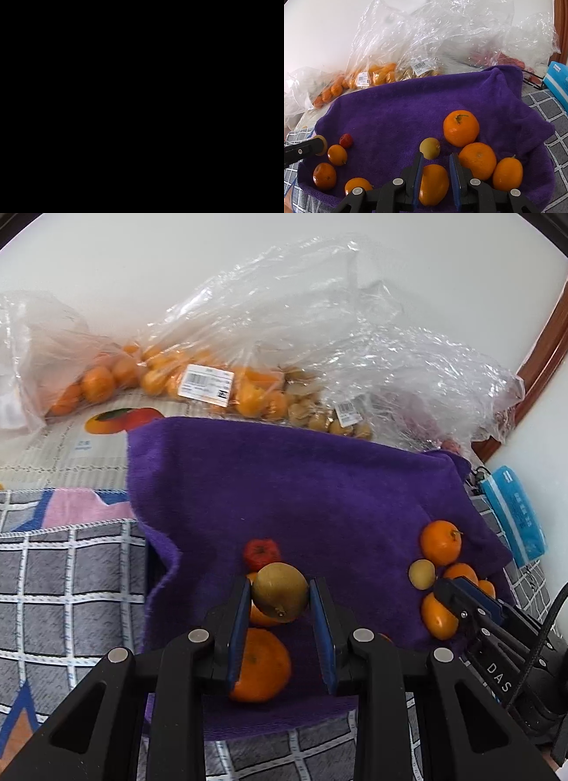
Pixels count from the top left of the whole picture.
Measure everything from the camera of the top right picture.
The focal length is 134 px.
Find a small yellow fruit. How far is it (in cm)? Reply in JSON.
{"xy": [430, 148], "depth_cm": 13.7}
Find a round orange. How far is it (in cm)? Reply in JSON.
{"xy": [477, 164], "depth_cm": 11.6}
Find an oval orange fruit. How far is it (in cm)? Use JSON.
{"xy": [434, 185], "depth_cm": 10.5}
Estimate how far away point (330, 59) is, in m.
0.319
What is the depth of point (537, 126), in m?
0.116
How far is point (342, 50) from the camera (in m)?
0.306
